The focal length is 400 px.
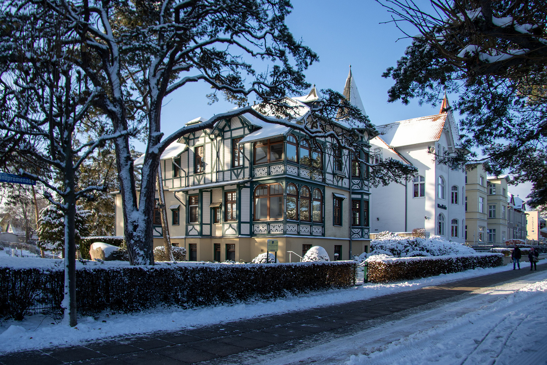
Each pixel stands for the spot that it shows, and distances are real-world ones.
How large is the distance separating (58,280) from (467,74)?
364 inches

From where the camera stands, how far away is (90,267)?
9508 millimetres

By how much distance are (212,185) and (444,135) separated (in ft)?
91.0

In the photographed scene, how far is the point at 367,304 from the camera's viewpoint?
12.5 meters

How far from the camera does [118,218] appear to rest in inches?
1346

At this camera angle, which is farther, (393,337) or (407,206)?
(407,206)

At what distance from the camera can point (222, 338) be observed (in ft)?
26.0

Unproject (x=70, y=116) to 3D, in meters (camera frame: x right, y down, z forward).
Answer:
(-4.11, -1.34, 8.06)

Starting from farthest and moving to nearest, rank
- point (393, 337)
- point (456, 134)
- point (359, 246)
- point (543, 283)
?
point (456, 134)
point (359, 246)
point (543, 283)
point (393, 337)

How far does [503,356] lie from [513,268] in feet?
87.8

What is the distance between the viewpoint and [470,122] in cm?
1140

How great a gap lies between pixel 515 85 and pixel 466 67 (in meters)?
2.53

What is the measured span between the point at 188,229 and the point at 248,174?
6817 mm

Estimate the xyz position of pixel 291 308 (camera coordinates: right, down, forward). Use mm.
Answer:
(523, 3640, 11516)

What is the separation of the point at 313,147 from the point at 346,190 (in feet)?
24.0

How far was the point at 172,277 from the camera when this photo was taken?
10508 millimetres

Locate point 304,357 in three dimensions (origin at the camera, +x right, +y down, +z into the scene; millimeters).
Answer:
(503, 2884, 6555)

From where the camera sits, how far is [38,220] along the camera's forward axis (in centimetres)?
3028

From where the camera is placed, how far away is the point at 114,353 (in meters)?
6.68

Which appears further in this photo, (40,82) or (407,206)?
(407,206)

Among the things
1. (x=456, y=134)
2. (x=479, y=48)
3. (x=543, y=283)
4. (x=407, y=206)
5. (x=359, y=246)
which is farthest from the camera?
(x=456, y=134)

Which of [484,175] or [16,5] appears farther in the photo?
[484,175]

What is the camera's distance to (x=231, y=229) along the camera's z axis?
25484 mm
